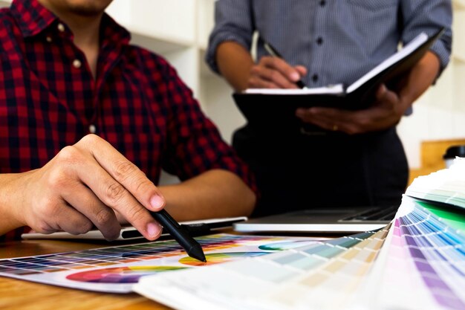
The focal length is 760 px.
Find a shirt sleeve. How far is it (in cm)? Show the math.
Location: (194, 137)
Edge pixels: (165, 68), (255, 192)
Apparent size = √((255 − 165)² + (192 − 68)²) = 153 px
True size ≈ 35.2 cm
Distance = focal length × true size / apparent size = 760 × 35.2 / 153 = 174.8 cm
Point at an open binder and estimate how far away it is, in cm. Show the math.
Location: (327, 97)
Edge pixels: (247, 119), (443, 30)
Apparent size = √((443 − 247)² + (119 − 30)²) = 215 px
True size ≈ 40.0 cm
Distance = focal length × true size / apparent size = 760 × 40.0 / 215 = 141.4 cm
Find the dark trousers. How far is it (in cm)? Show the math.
Location: (323, 169)
Edge pixels: (250, 166), (408, 171)
Apparent size = √((408 − 250)² + (171 − 166)²) = 158 px
True size ≈ 35.8 cm
Distance = focal length × true size / apparent size = 760 × 35.8 / 158 = 172.2 cm
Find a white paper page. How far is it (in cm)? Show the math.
Location: (298, 91)
Edge pixels: (244, 91), (343, 89)
Apparent size = √((343 − 244)² + (91 − 89)²) = 99 px
True size ≈ 18.0 cm
Distance = focal length × true size / apparent size = 760 × 18.0 / 99 = 138.2 cm
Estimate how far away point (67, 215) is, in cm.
100.7
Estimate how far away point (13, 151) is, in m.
1.447
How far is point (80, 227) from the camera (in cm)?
101.8
